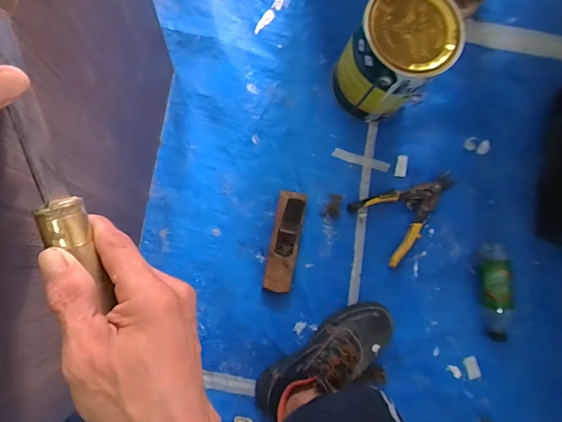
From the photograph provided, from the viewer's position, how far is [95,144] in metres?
0.432

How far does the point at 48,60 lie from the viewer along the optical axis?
0.313m

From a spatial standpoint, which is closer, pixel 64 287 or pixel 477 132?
pixel 64 287

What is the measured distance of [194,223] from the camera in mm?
702

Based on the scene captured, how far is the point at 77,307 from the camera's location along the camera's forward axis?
22.4 cm

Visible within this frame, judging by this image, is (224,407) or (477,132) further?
(477,132)

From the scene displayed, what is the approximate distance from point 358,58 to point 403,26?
8.2cm

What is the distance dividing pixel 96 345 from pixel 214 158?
0.545 metres

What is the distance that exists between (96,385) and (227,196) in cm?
53.5

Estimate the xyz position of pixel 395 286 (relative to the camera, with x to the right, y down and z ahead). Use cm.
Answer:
(22.3, 14.7, 75.2)

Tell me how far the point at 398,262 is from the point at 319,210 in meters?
0.180

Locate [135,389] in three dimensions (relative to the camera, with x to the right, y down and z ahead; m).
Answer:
(-0.083, 0.101, 0.218)

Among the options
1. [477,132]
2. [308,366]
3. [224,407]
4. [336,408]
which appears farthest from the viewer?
[477,132]

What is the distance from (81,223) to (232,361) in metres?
0.527

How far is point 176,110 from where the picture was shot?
744 millimetres

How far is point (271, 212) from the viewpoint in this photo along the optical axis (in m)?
0.744

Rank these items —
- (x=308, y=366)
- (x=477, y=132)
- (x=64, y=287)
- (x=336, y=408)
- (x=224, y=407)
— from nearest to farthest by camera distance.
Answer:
(x=64, y=287) → (x=336, y=408) → (x=308, y=366) → (x=224, y=407) → (x=477, y=132)

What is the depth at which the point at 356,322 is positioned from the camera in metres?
0.679

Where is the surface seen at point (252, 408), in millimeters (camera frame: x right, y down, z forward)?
(-53, 358, 696)

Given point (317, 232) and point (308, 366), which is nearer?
point (308, 366)

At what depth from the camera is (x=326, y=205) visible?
0.753 m

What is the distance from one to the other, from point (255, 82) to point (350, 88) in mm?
186

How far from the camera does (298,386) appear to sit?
0.606 metres
